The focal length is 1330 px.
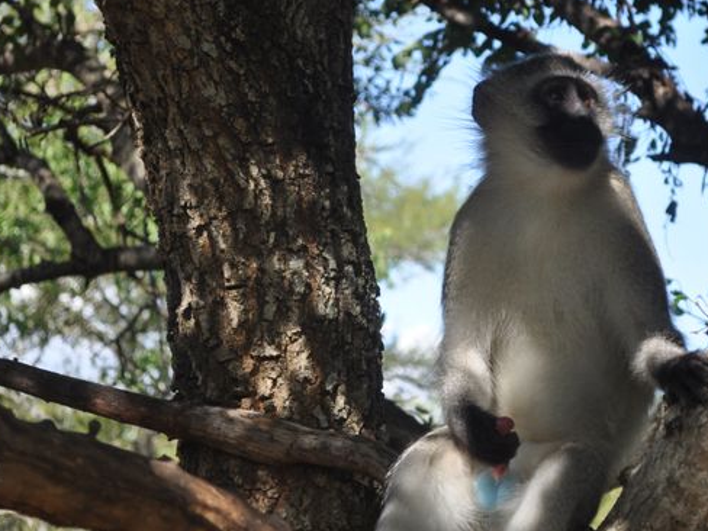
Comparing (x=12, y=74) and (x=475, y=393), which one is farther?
(x=12, y=74)

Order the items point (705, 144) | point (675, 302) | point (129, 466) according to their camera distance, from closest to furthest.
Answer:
1. point (129, 466)
2. point (675, 302)
3. point (705, 144)

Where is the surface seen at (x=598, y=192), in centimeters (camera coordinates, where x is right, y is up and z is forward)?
(77, 23, 415)

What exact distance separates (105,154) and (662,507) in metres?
3.82

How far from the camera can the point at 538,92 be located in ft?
14.2

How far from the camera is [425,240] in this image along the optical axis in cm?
2445

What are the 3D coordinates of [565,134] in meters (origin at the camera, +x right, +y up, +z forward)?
(0.66, 0.41, 4.11)

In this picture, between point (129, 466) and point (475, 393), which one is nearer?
point (129, 466)

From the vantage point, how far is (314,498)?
11.0 feet

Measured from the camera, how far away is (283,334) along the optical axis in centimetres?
339

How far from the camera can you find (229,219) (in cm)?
340

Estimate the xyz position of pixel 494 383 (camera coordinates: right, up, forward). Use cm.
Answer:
(43, -37, 410)

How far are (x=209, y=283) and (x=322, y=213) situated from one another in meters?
0.34

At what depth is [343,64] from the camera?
3.67 m

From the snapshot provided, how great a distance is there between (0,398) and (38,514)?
21.9 ft

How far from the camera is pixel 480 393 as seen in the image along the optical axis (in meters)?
4.02

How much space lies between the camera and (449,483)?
12.5ft

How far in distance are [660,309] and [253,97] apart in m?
1.35

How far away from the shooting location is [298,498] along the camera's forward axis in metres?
3.35

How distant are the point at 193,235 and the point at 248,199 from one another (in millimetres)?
168

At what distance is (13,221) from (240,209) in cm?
609

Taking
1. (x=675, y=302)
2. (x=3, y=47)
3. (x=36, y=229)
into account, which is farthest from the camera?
(x=36, y=229)

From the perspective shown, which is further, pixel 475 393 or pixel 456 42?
pixel 456 42
